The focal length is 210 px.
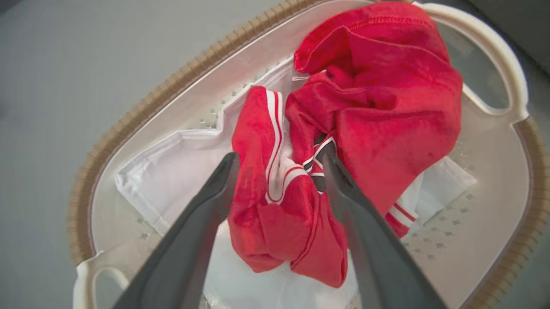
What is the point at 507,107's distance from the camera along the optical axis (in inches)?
5.58

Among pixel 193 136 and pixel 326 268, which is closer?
pixel 326 268

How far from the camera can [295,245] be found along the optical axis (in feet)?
0.423

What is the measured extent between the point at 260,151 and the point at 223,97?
0.059 m

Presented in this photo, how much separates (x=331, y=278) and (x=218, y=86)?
0.543ft

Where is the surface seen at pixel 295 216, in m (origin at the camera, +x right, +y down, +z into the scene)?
(0.013, 0.044, 0.133)

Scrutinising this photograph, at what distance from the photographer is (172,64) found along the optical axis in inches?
11.86

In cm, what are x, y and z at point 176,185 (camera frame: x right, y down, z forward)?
(-8.8, 3.3, 18.5)

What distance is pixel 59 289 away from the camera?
0.810 ft

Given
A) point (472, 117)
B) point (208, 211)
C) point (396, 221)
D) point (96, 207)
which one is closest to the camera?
point (208, 211)

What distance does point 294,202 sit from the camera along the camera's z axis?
0.472 ft

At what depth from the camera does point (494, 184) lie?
0.523ft

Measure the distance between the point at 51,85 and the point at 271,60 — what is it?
1.152ft

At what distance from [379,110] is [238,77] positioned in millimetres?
115

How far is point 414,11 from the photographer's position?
0.139 metres

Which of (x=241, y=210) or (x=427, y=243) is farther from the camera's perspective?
(x=427, y=243)

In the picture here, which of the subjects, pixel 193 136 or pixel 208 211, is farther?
pixel 193 136

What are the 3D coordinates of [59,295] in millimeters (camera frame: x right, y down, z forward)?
(-278, 191, 246)

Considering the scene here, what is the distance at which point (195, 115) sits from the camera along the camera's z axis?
6.80 inches

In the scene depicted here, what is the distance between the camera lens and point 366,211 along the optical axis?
0.233 feet

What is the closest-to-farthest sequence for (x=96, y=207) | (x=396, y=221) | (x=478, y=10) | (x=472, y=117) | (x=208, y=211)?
1. (x=208, y=211)
2. (x=96, y=207)
3. (x=472, y=117)
4. (x=396, y=221)
5. (x=478, y=10)

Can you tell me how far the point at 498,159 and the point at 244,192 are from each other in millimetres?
200

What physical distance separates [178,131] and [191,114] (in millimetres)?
18
